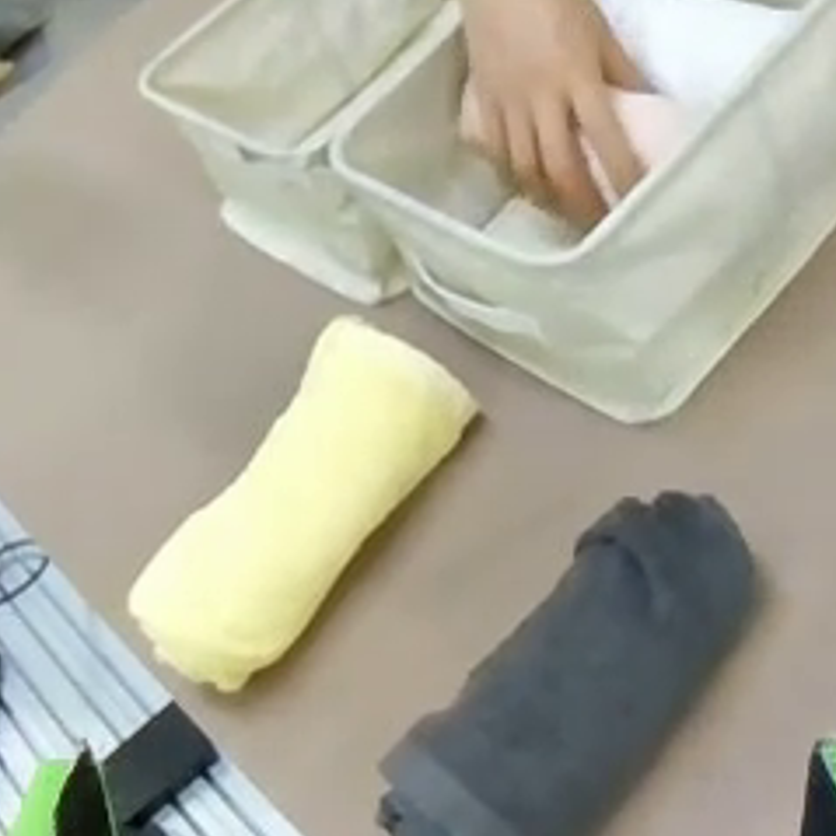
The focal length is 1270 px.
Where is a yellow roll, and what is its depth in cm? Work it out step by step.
Pixel: (302, 498)
Edges: (174, 666), (419, 352)
Span in the image = sqrt((419 - 174)^2 + (666 - 352)^2) = 398 px
Physical span: about 21.6 cm
Depth = focal length * physical span / span in the image = 1270 * 21.6 / 398 = 68.9 cm
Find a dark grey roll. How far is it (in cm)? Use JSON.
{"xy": [571, 694], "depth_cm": 53.6}
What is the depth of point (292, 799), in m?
0.640
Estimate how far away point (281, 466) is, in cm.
67.5
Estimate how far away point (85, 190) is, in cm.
107.8
